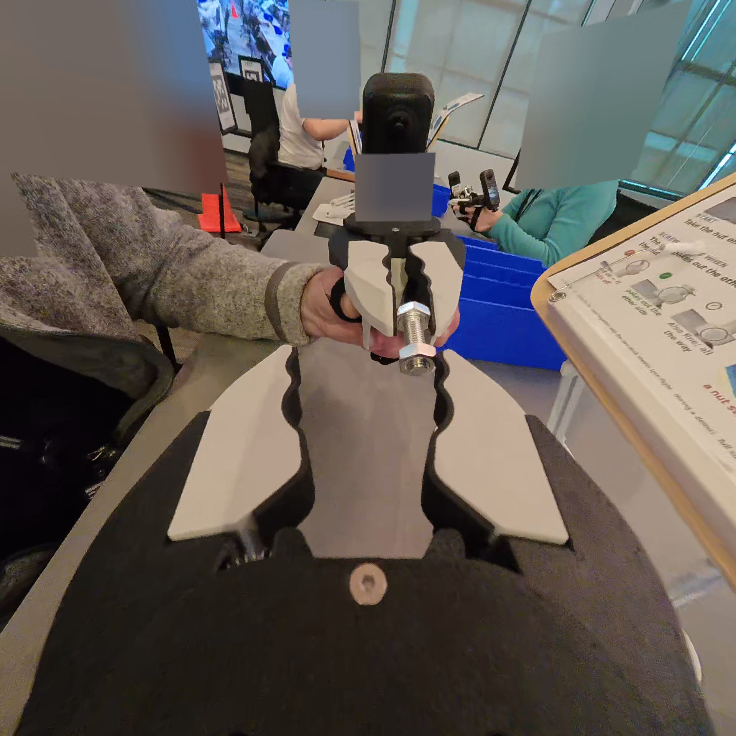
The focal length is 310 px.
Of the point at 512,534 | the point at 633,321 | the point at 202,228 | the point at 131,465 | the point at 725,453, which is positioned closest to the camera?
the point at 512,534

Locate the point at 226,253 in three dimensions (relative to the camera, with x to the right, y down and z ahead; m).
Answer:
(-0.162, -0.130, 0.353)

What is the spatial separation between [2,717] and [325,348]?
1.161ft

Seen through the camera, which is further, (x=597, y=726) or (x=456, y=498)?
(x=456, y=498)

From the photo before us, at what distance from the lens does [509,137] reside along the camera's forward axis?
4.28m

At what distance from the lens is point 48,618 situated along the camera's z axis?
7.10 inches

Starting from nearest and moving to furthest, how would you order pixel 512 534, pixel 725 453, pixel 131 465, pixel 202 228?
pixel 512 534, pixel 725 453, pixel 131 465, pixel 202 228

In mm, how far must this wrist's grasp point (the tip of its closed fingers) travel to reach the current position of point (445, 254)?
99

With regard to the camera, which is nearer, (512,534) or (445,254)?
(512,534)

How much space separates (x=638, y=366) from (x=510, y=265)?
0.44m

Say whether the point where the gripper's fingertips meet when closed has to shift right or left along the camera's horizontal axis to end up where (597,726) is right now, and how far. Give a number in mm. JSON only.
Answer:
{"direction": "right", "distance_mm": 27}

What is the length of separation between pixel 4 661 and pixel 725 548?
35.2cm

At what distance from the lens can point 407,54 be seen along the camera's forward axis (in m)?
3.77

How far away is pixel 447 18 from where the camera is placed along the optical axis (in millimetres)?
3573

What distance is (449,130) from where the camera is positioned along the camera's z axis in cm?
420.5

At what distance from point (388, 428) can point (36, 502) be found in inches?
11.43

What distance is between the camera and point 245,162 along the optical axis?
3.73m

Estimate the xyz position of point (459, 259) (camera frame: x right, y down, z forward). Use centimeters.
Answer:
(5.8, -6.9, 19.6)

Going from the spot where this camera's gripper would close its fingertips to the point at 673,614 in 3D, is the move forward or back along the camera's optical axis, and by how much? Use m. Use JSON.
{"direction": "back", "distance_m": 0.094}

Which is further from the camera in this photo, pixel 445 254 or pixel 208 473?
pixel 445 254

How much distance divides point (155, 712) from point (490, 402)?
0.09m

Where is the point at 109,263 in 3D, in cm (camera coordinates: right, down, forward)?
(-26.9, -10.8, 32.1)

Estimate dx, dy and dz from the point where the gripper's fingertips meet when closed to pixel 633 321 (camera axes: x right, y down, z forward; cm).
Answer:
(18.0, -2.4, 6.4)

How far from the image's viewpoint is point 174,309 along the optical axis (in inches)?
14.45

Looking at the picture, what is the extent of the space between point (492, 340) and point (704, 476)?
323 millimetres

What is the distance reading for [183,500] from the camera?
0.218 feet

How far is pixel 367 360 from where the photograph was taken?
41.6 cm
